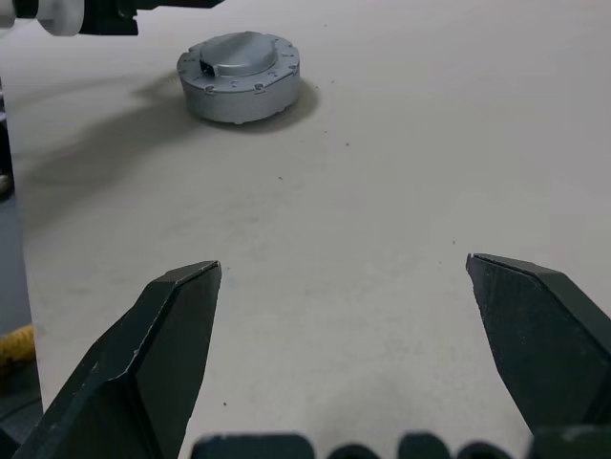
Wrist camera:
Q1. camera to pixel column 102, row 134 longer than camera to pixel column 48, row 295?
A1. yes

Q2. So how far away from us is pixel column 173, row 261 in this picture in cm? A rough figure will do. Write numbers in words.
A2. twenty centimetres

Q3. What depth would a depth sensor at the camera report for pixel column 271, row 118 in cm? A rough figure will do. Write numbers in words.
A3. twenty-eight centimetres

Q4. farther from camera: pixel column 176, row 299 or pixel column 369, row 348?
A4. pixel column 369, row 348

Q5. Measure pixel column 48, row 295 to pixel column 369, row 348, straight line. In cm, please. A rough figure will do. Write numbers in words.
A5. sixteen centimetres

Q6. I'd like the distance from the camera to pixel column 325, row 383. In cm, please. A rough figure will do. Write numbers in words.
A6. fifteen centimetres

